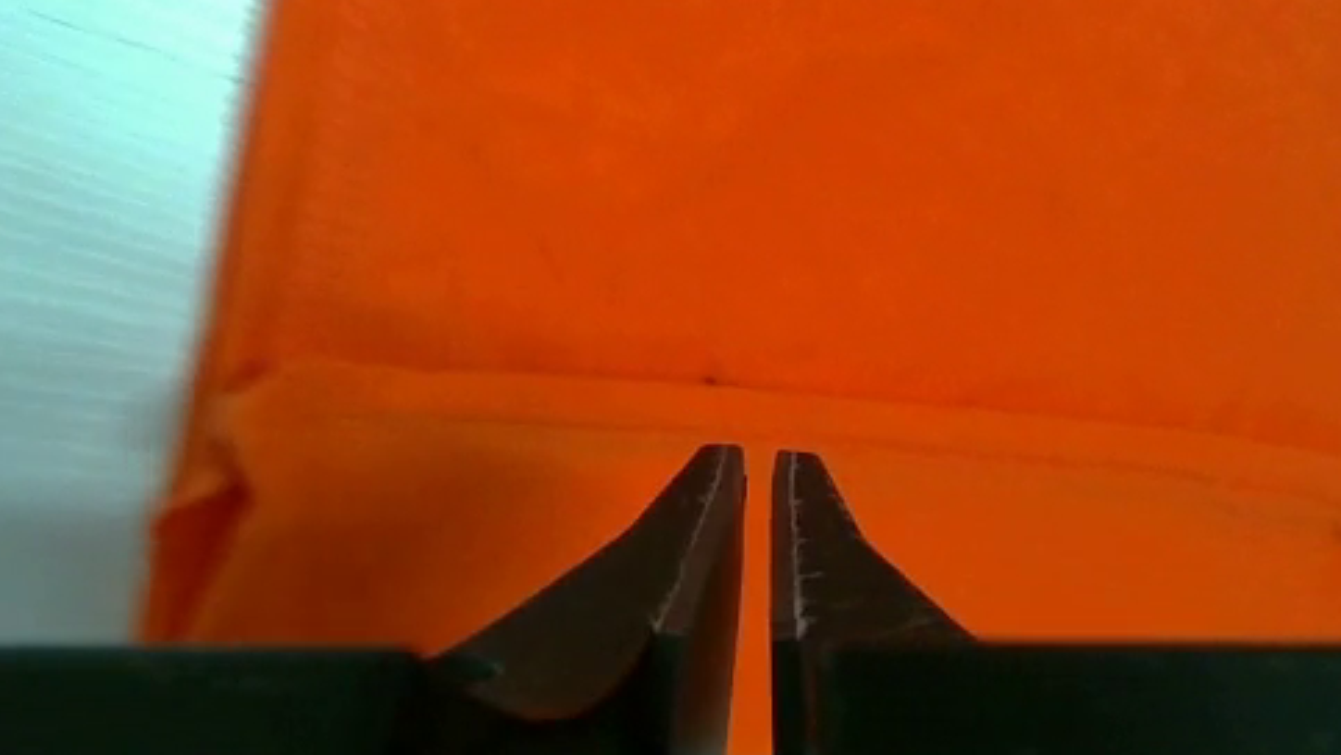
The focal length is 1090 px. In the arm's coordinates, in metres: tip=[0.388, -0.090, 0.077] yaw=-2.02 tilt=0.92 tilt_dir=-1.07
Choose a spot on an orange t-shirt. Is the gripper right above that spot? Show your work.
Orange t-shirt: at (1114, 112)
Spot straight below the gripper: (554, 393)
Error right in the image ≈ 0.149 m
Error up in the image ≈ 0.054 m
Image right, in the arm's axes = (cos(yaw), sin(yaw)) = (cos(-2.02), sin(-2.02)) = (-0.434, -0.901)
Image up, in the arm's axes = (-sin(yaw), cos(yaw)) = (0.901, -0.434)
Move = error right × image right + error up × image up = 0.149 × (-0.434, -0.901) + 0.054 × (0.901, -0.434) = (-0.016, -0.158) m
Goal = tip + move = (0.388, -0.090) + (-0.016, -0.158) = (0.372, -0.248) m
Distance to move = √((-0.016)² + (-0.158)²) = 0.159 m
Lined up (within 0.02 m)? 0.159 ≥ 0.02, so no
